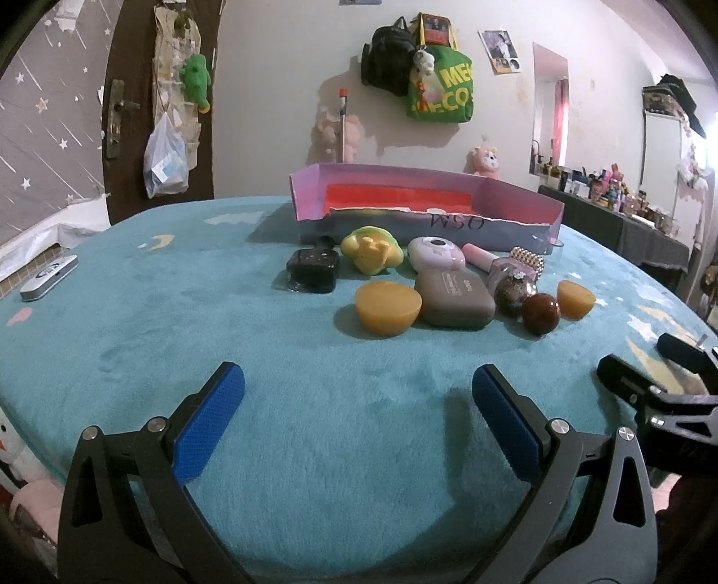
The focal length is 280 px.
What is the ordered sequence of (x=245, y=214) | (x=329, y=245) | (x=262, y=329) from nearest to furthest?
(x=262, y=329) < (x=329, y=245) < (x=245, y=214)

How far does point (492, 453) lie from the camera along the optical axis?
8.2cm

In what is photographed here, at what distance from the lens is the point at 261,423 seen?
0.309 ft

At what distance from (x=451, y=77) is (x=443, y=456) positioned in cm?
133.4

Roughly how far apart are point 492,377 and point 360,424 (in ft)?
0.18

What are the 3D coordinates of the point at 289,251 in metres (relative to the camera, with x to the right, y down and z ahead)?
(-0.062, -0.032, 0.252)

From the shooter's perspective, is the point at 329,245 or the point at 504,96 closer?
the point at 329,245

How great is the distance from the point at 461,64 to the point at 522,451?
4.612 feet

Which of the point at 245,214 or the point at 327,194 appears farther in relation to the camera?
the point at 327,194

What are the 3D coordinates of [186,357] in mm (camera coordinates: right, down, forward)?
(-88, 37, 121)

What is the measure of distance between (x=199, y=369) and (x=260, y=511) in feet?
0.25

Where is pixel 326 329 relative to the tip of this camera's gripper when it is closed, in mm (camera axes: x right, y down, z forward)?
(-16, -11, 21)

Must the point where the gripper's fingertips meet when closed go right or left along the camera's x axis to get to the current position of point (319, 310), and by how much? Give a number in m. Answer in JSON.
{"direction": "left", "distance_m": 0.022}

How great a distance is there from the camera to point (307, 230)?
0.26 meters

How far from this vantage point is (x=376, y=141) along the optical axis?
121.6cm

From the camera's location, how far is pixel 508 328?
155 millimetres

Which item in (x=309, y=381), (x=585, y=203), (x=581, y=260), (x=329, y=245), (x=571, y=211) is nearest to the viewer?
(x=309, y=381)

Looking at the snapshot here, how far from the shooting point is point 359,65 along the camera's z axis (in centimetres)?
102.1

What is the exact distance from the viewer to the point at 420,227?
256 mm

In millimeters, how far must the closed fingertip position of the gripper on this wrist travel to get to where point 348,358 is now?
4

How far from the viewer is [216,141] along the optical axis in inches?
45.87

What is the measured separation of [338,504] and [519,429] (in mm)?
61

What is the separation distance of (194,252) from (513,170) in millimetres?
1588

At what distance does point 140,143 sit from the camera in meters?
0.63

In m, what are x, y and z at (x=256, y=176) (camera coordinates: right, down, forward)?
(-0.507, -0.560, 1.274)

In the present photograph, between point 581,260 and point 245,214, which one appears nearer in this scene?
point 581,260

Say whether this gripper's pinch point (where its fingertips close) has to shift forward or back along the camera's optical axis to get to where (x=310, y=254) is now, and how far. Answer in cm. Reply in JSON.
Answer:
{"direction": "forward", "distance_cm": 6.5}
